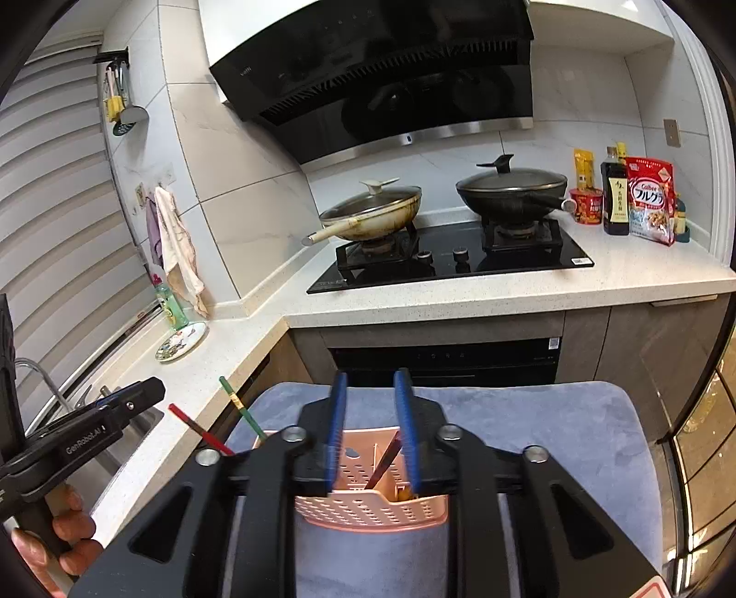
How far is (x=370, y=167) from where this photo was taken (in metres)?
1.020

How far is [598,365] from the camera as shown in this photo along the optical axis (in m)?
0.538

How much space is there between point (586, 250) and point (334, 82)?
864 mm

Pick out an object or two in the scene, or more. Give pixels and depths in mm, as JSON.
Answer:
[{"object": "grey-blue mat", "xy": [552, 437], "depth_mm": 306}]

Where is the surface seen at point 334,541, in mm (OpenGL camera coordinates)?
(-44, -291, -267)

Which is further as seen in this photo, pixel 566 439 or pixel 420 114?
pixel 420 114

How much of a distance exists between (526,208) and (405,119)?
1.694 ft

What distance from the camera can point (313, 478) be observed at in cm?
6.5

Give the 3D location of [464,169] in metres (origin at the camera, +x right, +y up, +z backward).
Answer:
(0.348, 0.516, -0.921)

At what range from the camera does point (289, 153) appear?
0.967 m

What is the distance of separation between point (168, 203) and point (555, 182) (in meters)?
1.040

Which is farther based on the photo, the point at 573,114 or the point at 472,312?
the point at 573,114

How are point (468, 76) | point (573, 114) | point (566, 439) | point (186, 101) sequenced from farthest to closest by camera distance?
point (573, 114) → point (468, 76) → point (186, 101) → point (566, 439)

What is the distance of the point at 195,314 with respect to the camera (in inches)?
34.32

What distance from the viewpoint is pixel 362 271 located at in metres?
0.823

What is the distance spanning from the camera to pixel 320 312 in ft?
2.251

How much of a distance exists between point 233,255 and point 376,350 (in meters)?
0.484

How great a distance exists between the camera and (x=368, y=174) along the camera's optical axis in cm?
104.1
